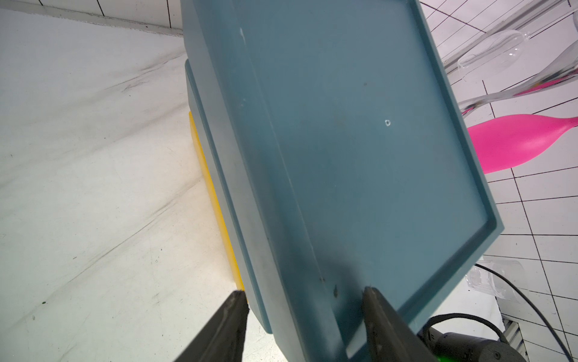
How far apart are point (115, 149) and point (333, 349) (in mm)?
297

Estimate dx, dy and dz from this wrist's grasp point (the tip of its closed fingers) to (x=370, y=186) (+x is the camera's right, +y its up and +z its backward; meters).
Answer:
(0.040, 0.048, -0.017)

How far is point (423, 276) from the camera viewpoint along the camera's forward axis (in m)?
0.117

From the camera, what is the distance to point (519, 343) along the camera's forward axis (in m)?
0.544

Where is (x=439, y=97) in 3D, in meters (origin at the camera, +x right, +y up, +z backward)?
(0.114, 0.063, -0.162)

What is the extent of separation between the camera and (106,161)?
0.767 ft

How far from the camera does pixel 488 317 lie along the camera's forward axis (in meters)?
0.509

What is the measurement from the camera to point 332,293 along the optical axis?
0.297 feet

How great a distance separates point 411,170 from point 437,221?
0.036m

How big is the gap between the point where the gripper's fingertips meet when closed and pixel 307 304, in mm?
22

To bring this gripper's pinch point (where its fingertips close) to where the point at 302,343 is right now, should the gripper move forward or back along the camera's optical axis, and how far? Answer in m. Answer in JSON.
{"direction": "back", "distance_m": 0.019}

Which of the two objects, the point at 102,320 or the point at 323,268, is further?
the point at 102,320

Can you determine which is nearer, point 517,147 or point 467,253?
point 467,253

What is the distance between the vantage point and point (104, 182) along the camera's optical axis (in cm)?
22.9

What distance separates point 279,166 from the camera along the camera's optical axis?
0.259 feet

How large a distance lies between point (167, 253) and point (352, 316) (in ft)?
0.775

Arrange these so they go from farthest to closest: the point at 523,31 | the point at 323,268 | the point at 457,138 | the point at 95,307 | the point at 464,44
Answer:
the point at 464,44 > the point at 523,31 > the point at 95,307 > the point at 457,138 > the point at 323,268

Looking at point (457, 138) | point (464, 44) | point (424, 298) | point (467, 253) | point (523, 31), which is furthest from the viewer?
point (464, 44)

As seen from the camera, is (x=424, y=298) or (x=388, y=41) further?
(x=388, y=41)

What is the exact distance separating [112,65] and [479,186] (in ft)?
1.360

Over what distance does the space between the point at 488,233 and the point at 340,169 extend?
13.5 cm

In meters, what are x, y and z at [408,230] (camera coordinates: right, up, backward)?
(0.065, -0.027, -0.119)

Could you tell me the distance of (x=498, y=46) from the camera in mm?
415

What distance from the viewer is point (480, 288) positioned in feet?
1.581

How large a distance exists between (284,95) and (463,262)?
147 mm

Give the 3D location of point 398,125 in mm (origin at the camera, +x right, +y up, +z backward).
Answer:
(66, 35, -134)

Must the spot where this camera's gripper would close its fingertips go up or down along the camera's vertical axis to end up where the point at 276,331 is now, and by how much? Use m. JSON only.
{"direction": "down", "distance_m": 0.031}
